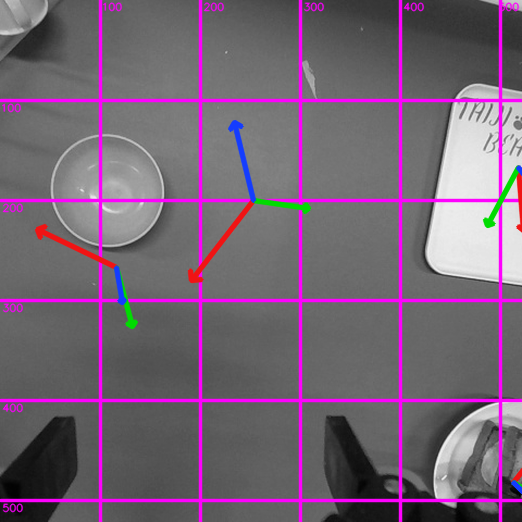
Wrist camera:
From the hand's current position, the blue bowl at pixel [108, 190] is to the left.
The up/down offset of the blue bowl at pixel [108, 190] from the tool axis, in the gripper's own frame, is 12.5cm up.
